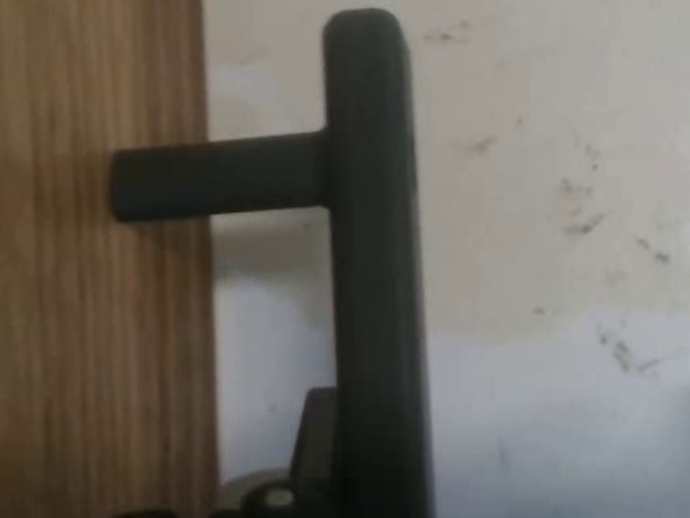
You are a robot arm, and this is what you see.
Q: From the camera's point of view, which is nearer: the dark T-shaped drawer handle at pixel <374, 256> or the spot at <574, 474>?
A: The dark T-shaped drawer handle at pixel <374, 256>.
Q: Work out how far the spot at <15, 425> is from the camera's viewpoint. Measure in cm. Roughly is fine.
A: ~15 cm.
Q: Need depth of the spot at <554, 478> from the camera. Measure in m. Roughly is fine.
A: ~0.23 m.
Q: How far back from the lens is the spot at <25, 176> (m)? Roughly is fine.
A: ~0.16 m.
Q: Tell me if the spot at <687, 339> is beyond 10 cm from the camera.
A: Yep.
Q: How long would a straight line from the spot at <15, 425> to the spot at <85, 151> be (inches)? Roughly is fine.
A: ~2 in.
